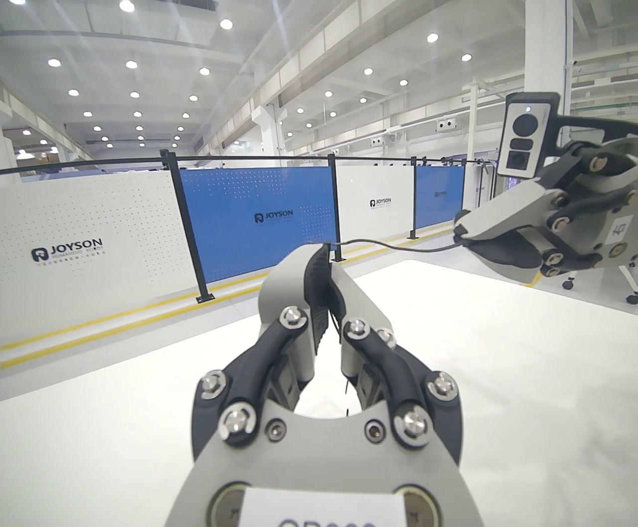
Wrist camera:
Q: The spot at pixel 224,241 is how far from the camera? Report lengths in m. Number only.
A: 2.01
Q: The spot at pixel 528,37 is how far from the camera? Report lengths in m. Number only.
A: 3.16
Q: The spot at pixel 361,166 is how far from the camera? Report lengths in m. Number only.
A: 2.65
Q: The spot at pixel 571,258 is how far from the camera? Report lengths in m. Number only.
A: 0.16
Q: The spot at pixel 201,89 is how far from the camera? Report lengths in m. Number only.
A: 4.85
